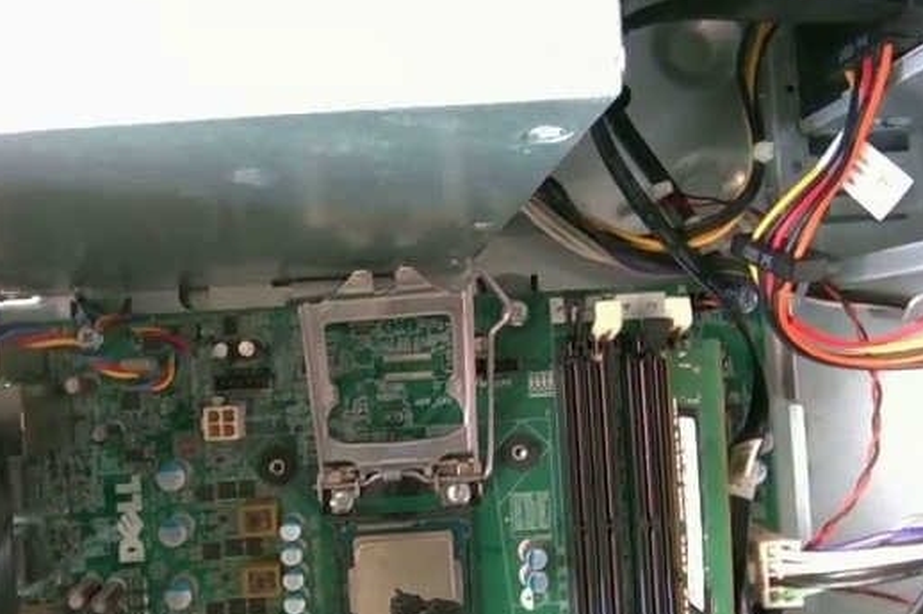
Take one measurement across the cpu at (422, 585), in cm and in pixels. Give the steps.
Actual span ≈ 3.5 cm
Opposite edges: (348, 591), (463, 582)
Span in the image = √((463 − 348)² + (591 − 582)²) = 115 px
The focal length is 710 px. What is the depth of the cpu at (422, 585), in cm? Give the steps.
Depth = focal length × actual span ÷ span in the image = 710 × 3.5 ÷ 115 = 21.6 cm
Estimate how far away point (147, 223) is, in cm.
13.3
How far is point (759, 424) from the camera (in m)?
0.21
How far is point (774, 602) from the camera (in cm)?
19.9
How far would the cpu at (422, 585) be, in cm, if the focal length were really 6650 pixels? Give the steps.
Depth = focal length × actual span ÷ span in the image = 6650 × 3.5 ÷ 115 = 202.4 cm
